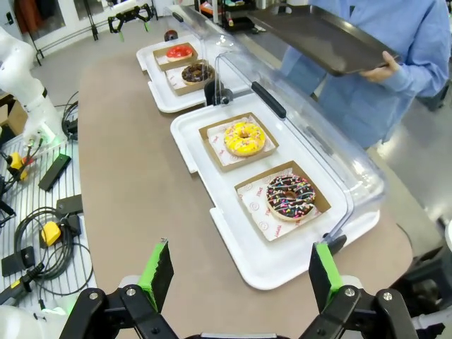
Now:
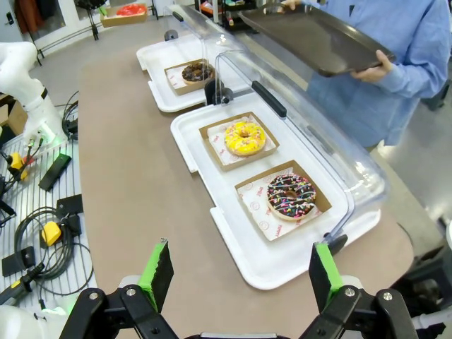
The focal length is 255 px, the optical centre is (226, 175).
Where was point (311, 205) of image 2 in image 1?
[311, 206]
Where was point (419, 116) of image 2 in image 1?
[418, 116]
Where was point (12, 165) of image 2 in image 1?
[12, 165]
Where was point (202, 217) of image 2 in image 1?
[201, 217]
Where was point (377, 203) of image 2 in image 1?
[376, 203]
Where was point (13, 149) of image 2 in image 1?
[12, 149]
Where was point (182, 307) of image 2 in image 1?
[182, 307]
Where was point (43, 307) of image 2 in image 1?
[43, 307]
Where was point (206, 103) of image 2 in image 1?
[206, 104]
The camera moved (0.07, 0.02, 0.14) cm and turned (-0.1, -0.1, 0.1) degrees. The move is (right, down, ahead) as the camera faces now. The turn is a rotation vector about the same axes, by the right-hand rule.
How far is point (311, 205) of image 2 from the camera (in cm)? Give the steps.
Same point in image 1: (311, 206)
Lens distortion: small
With the camera's turn undone = (311, 206) rotated by (0.1, 0.1, -0.1) degrees = (312, 205)
Parallax in x = 312 - 311 = 1 px, too small to triangulate
Depth ≈ 44.4 cm
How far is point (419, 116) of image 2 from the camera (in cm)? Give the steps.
Same point in image 1: (418, 116)
Lens distortion: too large to triangulate
Depth ≈ 199.0 cm
